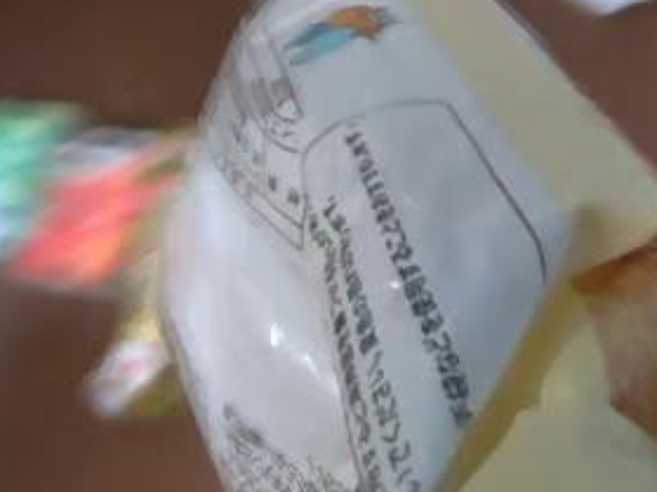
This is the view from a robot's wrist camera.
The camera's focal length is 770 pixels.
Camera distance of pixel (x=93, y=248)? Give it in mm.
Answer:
About 406 mm.
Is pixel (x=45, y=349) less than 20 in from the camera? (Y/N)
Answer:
Y.
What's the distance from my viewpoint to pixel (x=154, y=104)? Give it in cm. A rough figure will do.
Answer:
Close to 46 cm.
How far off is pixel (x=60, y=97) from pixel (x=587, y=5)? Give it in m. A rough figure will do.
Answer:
Around 0.32 m, point to point.
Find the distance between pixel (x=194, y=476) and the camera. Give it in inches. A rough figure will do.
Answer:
About 15 in from the camera.
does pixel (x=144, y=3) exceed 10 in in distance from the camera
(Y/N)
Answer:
Y.
